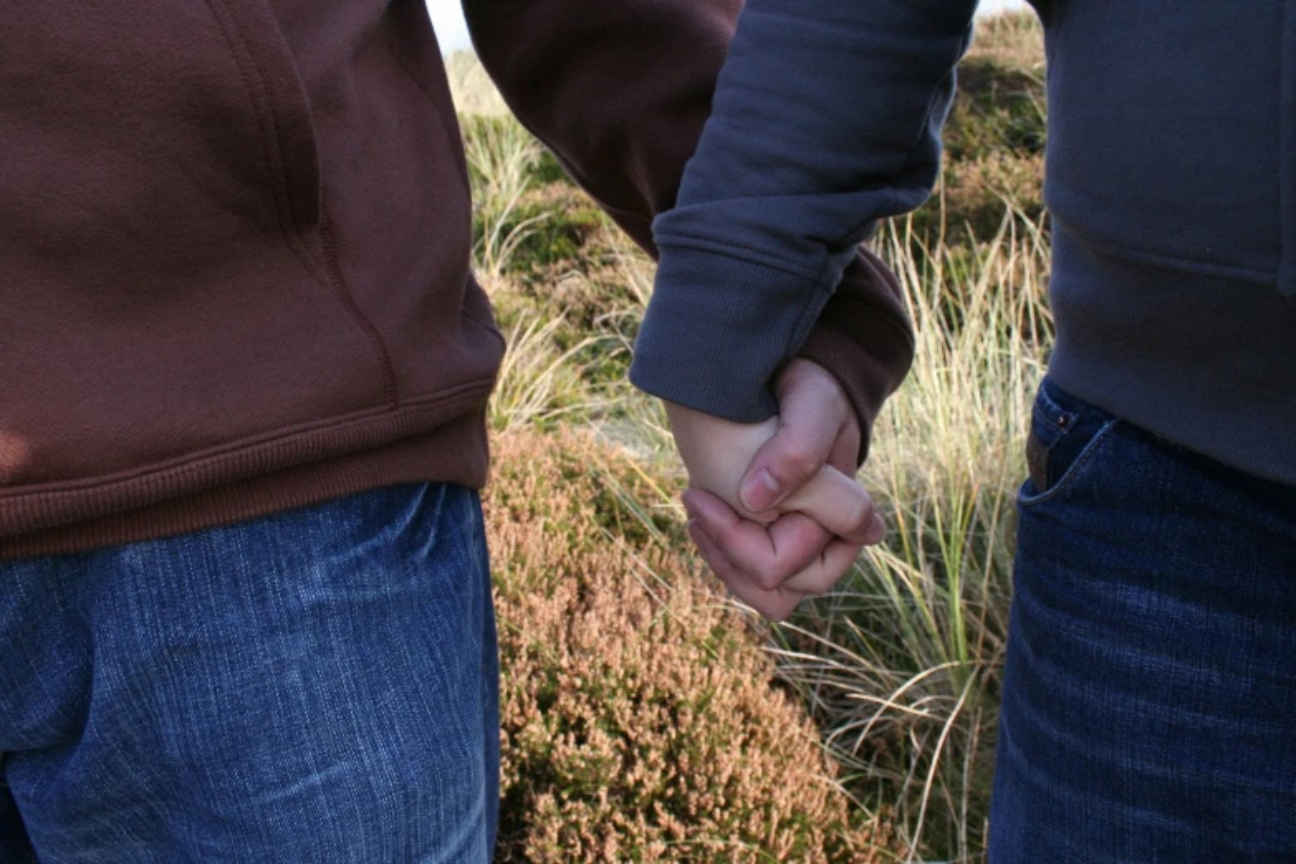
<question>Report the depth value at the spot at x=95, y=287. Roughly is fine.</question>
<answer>approx. 72 centimeters</answer>
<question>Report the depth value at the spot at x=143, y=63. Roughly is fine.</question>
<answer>approx. 71 centimeters</answer>
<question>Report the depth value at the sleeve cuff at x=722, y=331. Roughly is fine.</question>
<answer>approx. 78 centimeters</answer>
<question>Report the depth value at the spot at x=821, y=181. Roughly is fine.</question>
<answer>approx. 78 centimeters</answer>
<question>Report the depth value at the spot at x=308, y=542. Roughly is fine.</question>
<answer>approx. 75 centimeters</answer>
